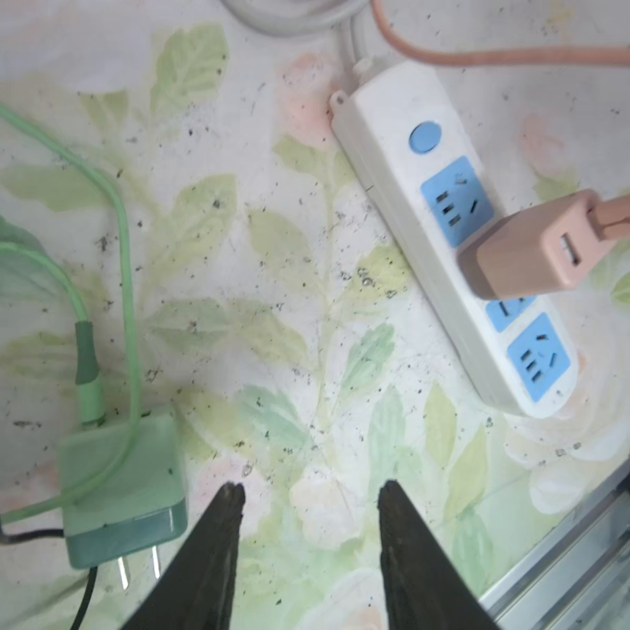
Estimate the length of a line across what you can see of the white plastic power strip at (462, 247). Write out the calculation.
Real span ≈ 18.7 cm
Endpoints: (371, 78), (552, 414)
Span in the image = √((552 − 371)² + (414 − 78)²) = 382 px
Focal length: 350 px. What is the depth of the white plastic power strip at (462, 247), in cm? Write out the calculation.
Depth = focal length × real span / span in the image = 350 × 18.7 / 382 = 17.1 cm
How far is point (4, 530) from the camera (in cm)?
14.1
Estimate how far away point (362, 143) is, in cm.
17.4
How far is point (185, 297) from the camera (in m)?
0.165
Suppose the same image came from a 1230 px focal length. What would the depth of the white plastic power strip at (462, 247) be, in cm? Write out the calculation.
Depth = focal length × real span / span in the image = 1230 × 18.7 / 382 = 60.2 cm
